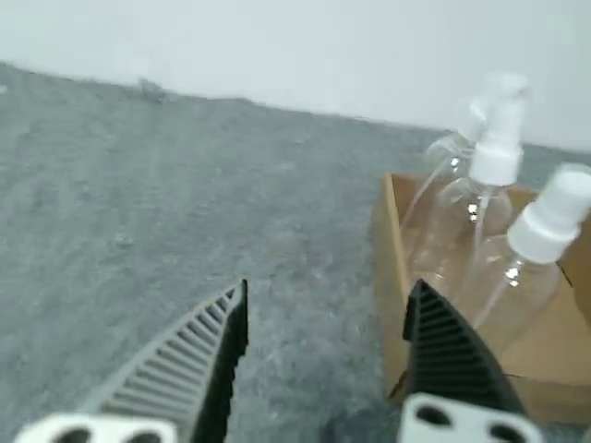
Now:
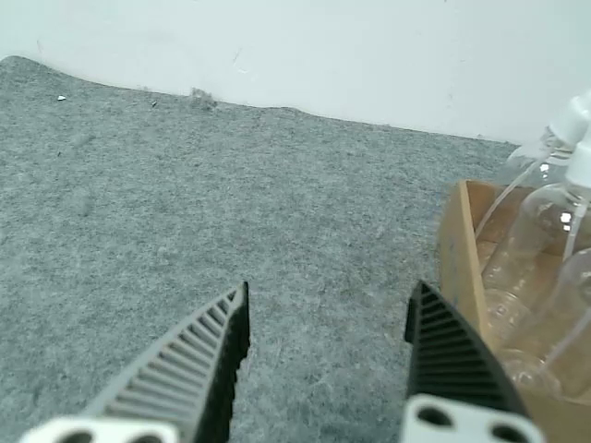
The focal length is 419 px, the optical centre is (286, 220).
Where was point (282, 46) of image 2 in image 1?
[228, 37]
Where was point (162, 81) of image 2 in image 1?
[107, 71]
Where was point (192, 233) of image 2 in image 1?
[147, 222]
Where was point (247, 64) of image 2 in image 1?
[194, 54]
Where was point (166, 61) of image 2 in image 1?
[111, 50]
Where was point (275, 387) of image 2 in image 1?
hidden
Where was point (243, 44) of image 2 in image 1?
[189, 35]
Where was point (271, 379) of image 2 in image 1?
hidden
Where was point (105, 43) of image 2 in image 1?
[46, 32]
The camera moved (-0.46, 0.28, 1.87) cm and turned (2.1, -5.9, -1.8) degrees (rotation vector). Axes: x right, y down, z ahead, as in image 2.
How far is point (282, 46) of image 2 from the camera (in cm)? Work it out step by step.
Match in image 1: (228, 37)
Lens distortion: small
Corrected for the turn = (228, 37) rotated by (-2.1, 5.9, 1.8) degrees = (277, 55)
Shift in y = 55 − 46 = 9 px, too small to triangulate
Depth by eye ≈ 44.3 cm
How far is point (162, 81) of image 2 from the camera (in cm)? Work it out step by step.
Match in image 1: (107, 71)
Lens distortion: small
Corrected for the turn = (107, 71) rotated by (-2.1, 5.9, 1.8) degrees = (162, 89)
Shift in y = 89 − 81 = 8 px, too small to triangulate
Depth by eye ≈ 48.5 cm
